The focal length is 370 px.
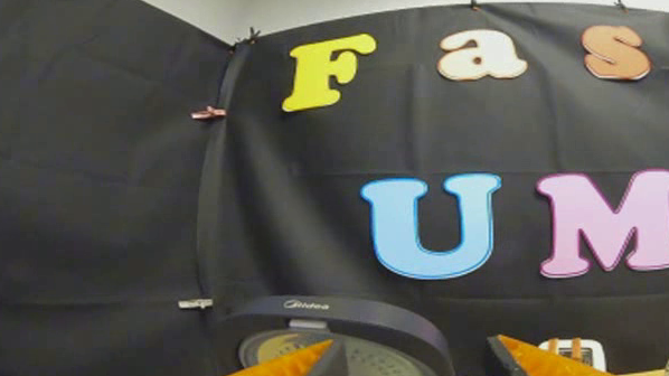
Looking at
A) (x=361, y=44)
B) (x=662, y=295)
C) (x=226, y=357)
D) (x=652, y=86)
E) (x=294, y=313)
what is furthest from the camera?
(x=361, y=44)

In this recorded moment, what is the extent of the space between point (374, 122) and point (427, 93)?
0.172 metres

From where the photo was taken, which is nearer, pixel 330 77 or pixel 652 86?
pixel 652 86

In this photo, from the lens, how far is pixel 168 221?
3.280 ft

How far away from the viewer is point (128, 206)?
0.892m

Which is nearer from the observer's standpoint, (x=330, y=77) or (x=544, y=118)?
(x=544, y=118)

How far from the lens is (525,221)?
2.451ft

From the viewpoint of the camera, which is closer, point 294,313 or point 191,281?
point 294,313

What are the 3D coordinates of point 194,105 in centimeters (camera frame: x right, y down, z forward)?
(-47.0, -30.1, 108.1)

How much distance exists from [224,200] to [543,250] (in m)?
0.908

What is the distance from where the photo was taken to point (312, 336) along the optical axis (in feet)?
0.954

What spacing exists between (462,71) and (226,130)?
748 millimetres

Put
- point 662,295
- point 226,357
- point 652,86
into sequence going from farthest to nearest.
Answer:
1. point 652,86
2. point 662,295
3. point 226,357

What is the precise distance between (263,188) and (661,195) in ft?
3.463

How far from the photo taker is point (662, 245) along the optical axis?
21.67 inches

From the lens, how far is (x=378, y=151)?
929mm

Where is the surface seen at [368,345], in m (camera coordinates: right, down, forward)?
(0.025, 0.158, 0.289)

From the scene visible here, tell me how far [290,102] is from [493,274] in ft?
2.577

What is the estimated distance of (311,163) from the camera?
99.2 centimetres

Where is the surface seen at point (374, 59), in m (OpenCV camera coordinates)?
(0.101, -0.425, 0.978)

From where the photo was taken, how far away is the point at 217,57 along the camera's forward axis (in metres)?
1.150

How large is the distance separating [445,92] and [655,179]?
60.6 cm

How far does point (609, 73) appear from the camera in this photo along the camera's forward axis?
680 millimetres
